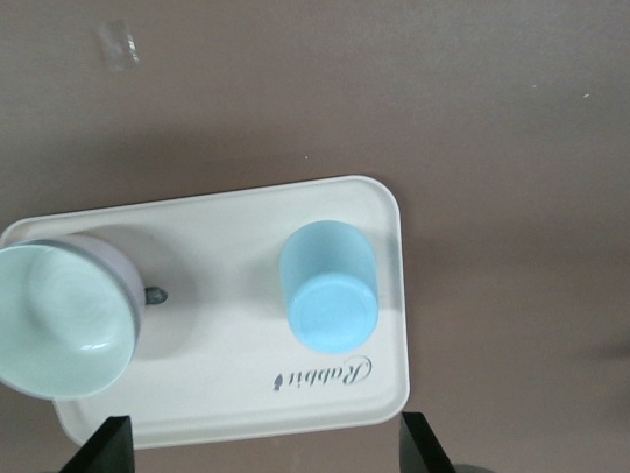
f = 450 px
Input: depth of the spot at pixel <315, 93>
Output: roughly 12.5 in
Input: Give the 3D distance separating the spot at pixel <508, 382> and the spot at pixel <315, 93>.
Output: roughly 11.6 in
Input: Depth estimate for the spot at pixel <604, 21>, please.
Output: roughly 12.2 in
Input: Between the spot at pixel <111, 330> and the spot at pixel <9, 173>, how far is it?
Output: roughly 5.5 in
Input: How far back from the spot at pixel <9, 173> is the spot at pixel <508, 382> along the optical axis?
Output: roughly 2.9 in
Input: How far is the spot at pixel <363, 181> from where the picture was taken?
Output: roughly 13.2 in
Input: how far is the spot at pixel <433, 2> from the spot at pixel <604, 21> in real life
Output: roughly 4.5 in
Input: Depth to the spot at pixel <433, 2>, please.
Output: roughly 11.9 in
